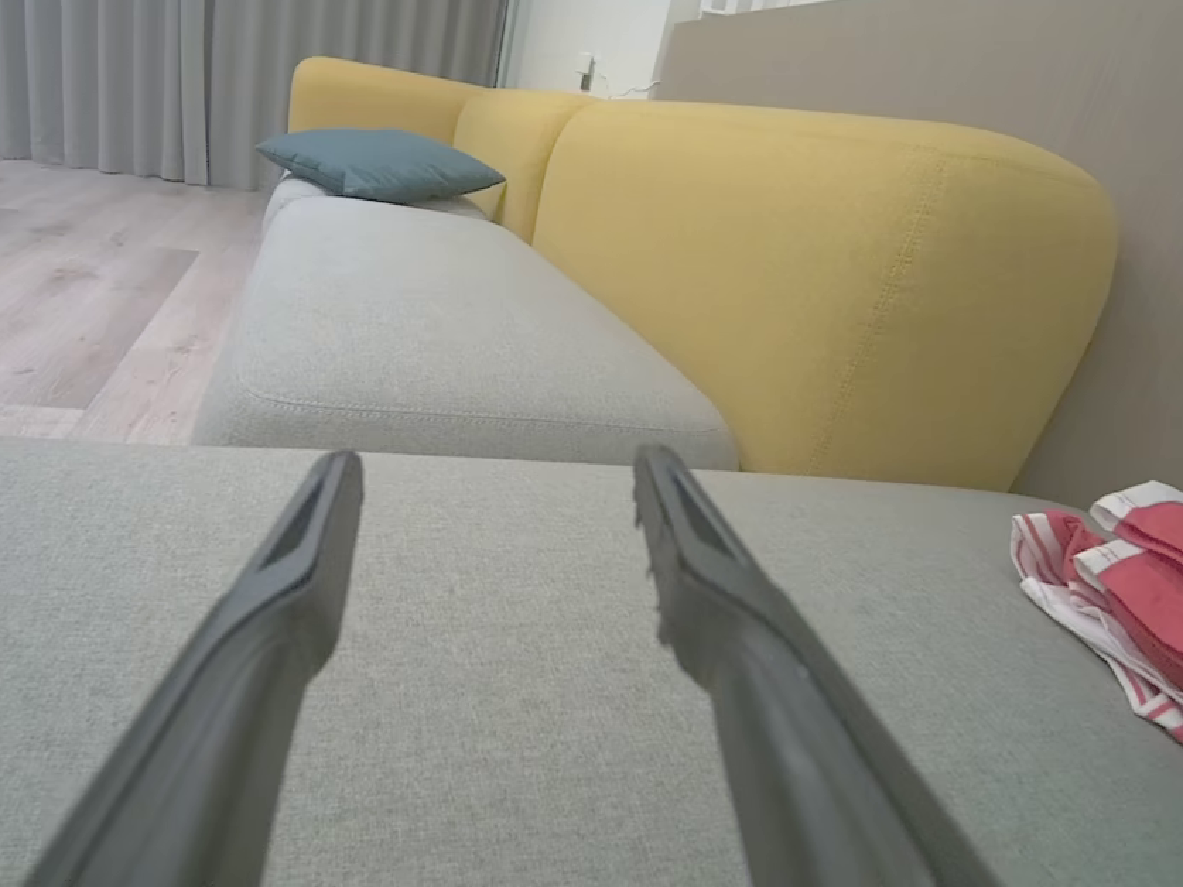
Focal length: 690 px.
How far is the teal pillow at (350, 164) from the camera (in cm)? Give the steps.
Real size ≈ 57.8 cm
Endpoints: (271, 162), (493, 169)
Apparent size = √((493 - 271)² + (169 - 162)²) = 222 px
Distance from the camera = focal length × real size / apparent size = 690 × 57.8 / 222 = 179.6 cm
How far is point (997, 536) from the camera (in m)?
0.52
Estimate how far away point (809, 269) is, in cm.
73.1
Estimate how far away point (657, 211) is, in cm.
107.5
